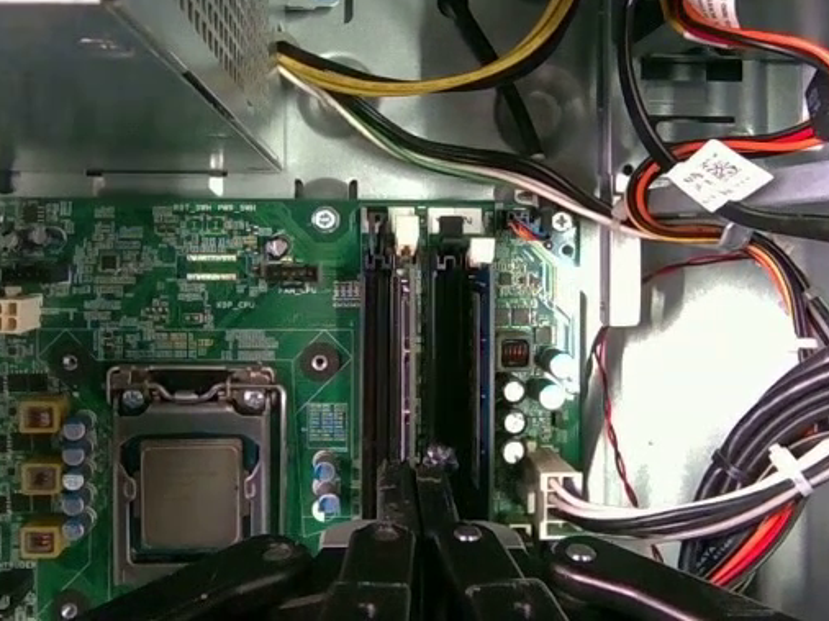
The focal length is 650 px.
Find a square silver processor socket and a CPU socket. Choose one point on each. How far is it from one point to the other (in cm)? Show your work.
Square silver processor socket: at (190, 480), depth ≈ 19.0 cm
CPU socket: at (202, 449), depth ≈ 19.1 cm
Gap in the image plane ≈ 1.0 cm
Depth gap = 19.1 − 19.0 = 0.1 cm
Straight-line distance = √(gap in the image plane² + depth gap²) = √(1.0² + 0.1²) = 1.0 cm
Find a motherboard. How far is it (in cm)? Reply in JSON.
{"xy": [107, 390], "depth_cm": 19.2}
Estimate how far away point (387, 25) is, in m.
0.21
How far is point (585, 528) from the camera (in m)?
0.17
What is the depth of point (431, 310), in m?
0.19
